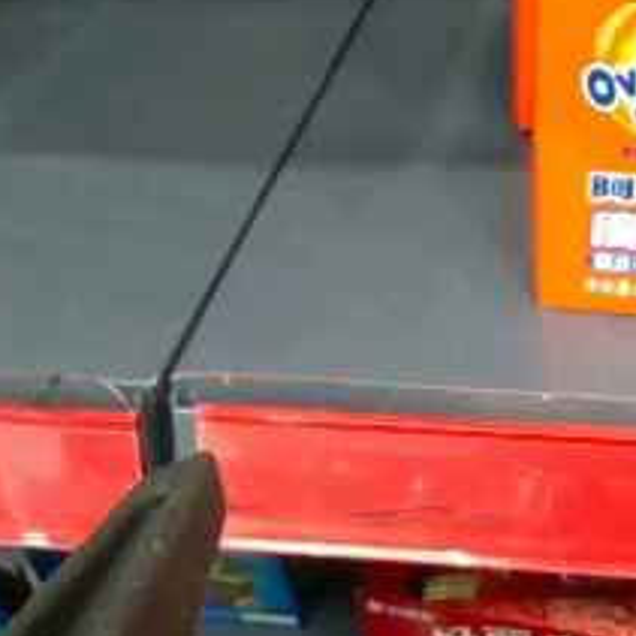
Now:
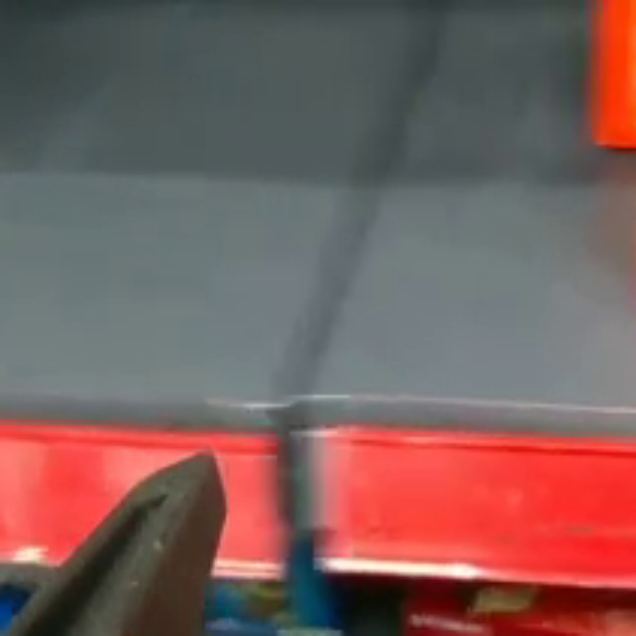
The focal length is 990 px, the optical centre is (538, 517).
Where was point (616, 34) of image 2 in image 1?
[529, 18]
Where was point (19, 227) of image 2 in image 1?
out of view
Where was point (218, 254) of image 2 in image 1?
[114, 235]
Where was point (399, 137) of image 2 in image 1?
[312, 121]
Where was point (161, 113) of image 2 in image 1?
[82, 96]
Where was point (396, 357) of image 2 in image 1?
[271, 336]
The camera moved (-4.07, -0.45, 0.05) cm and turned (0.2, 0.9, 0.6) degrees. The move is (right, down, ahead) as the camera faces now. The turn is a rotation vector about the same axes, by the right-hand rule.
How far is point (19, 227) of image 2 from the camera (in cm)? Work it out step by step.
Match in image 1: out of view, so can't triangulate
Depth ≈ 32.8 cm
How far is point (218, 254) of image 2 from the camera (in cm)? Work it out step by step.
Match in image 1: (114, 235)
Lens distortion: small
With the camera's turn undone = (114, 235) rotated by (-0.2, -0.9, -0.6) degrees = (93, 241)
Disparity in x = 93 − 218 = -125 px
Pixels from centre = 93 − 538 = -445 px
Depth = (focal length × move right − pixels from centre × move ahead) / disparity = (990 × (-4.07) − (-445) × 0.05) / (-125) = (-4029.3 − (-22.25)) / (-125) = -4007.05 / (-125) = 32.1 cm
